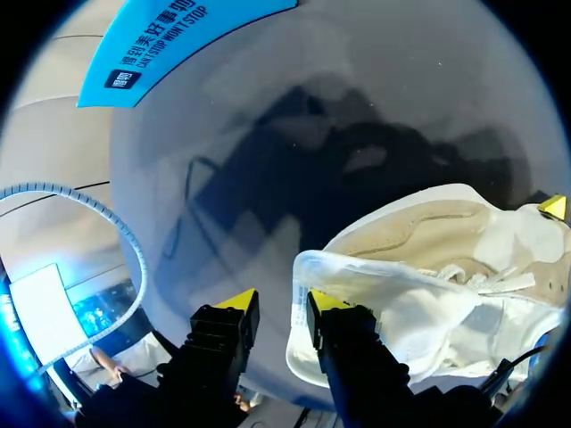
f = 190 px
Q: depth from camera for the spot at pixel x=204, y=155
Answer in a sentence.
A: Looking through the camera, the spot at pixel x=204, y=155 is about 7.3 in away.
Q: For this image, determine the depth of the spot at pixel x=164, y=309. Answer in a sentence.
A: The spot at pixel x=164, y=309 sits 13.9 in from the camera.
Q: Give me the depth of the spot at pixel x=244, y=135. Answer in a sentence.
A: As far as I can tell, the spot at pixel x=244, y=135 is 6.3 in from the camera.
Q: At what distance from the camera does the spot at pixel x=194, y=300 appear? Answer in a sentence.
A: The distance from the camera to the spot at pixel x=194, y=300 comes out to 10.4 in.
